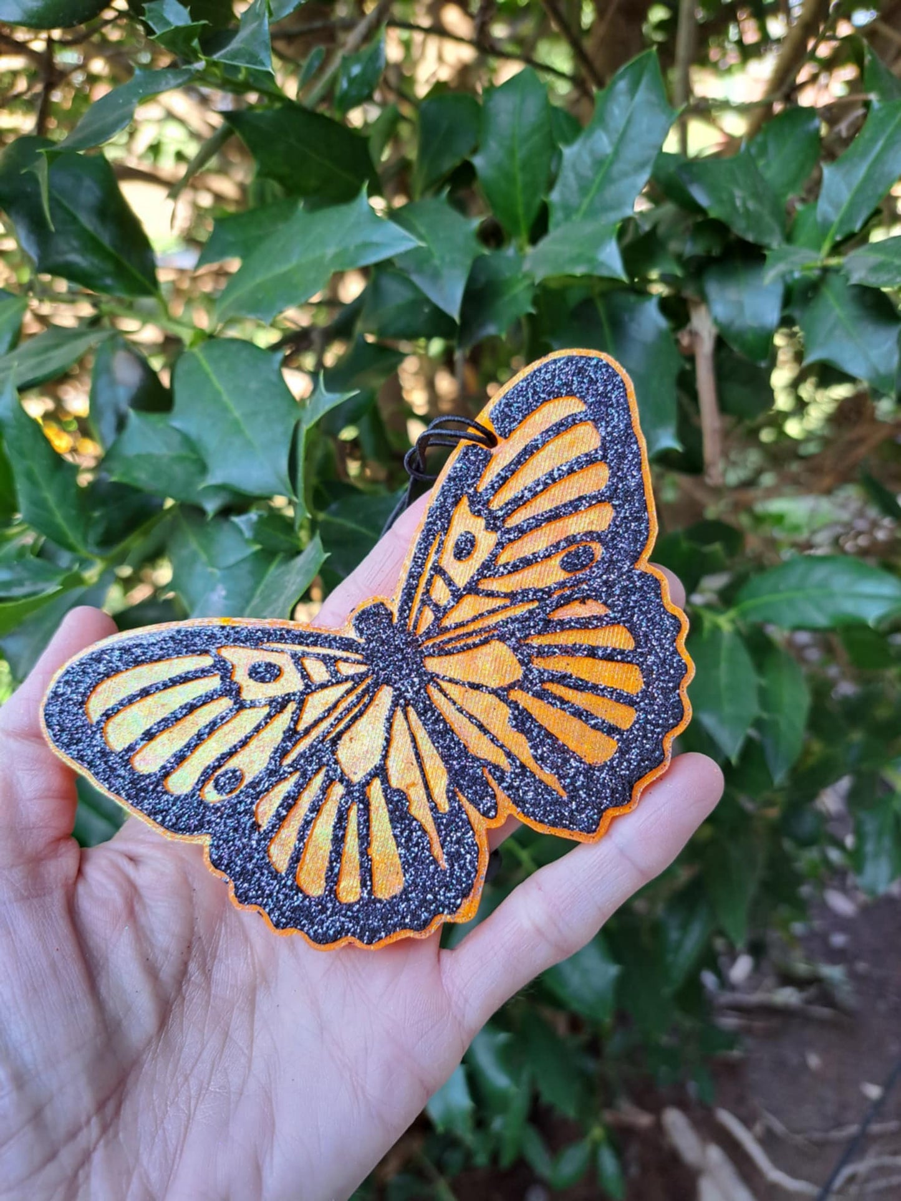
**distance camera the elastic hanging loop at pixel (438, 439)**
19.9 centimeters

**Estimate depth: pixel (736, 836).**
26.4 centimeters

**What's the distance to pixel (656, 1015) from the camera position?**
28.0 centimeters

**How far is the elastic hanging loop at pixel (438, 439) to the orange butterfly ornament at pixel (418, 687)?**
4.5 centimeters

**From the camera, how far is the orange butterfly ornament at pixel (418, 687)?**
18.5 centimeters

**For the log: distance between pixel (416, 910) and pixel (736, 836)?**
10.8 centimeters

**What is the distance between the camera and pixel (416, 910)?**
18.4 centimeters

**Less than 9 centimeters from the camera: is that where pixel (577, 491) is?**
Nope

